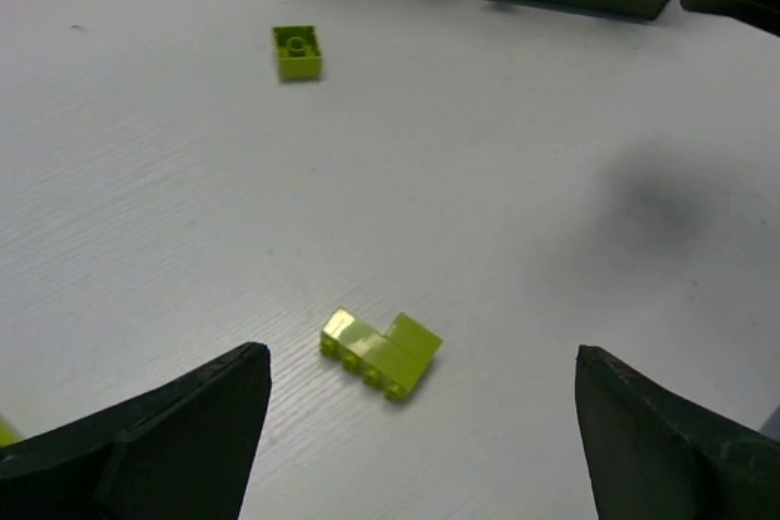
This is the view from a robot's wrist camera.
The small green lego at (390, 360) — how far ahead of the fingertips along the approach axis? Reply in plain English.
Along the tool axis, the small green lego at (390, 360) sits beyond the tool tip by 10.6 centimeters.
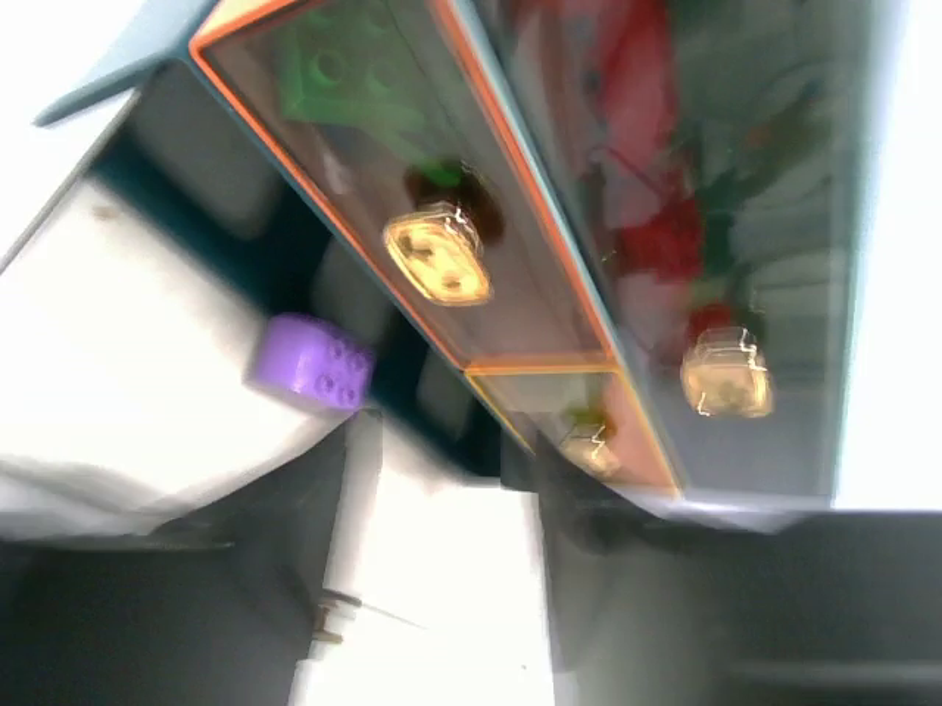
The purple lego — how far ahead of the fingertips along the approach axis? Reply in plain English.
Along the tool axis, the purple lego sits beyond the tool tip by 8.3 centimeters.
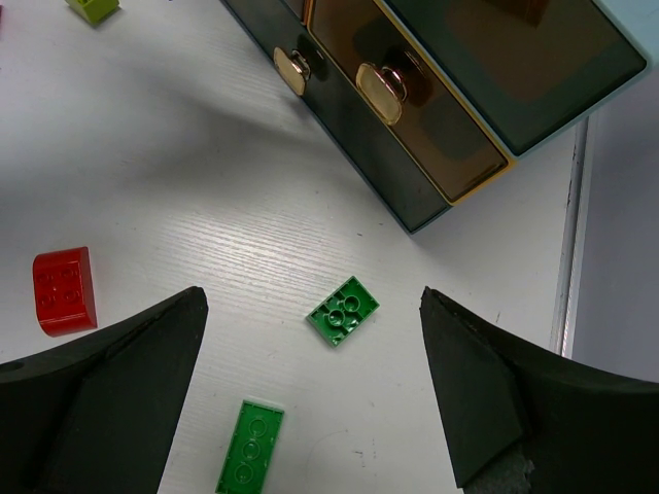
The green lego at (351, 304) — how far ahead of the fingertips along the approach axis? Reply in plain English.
Along the tool axis, the green lego at (351, 304) sits beyond the tool tip by 8.8 centimeters.
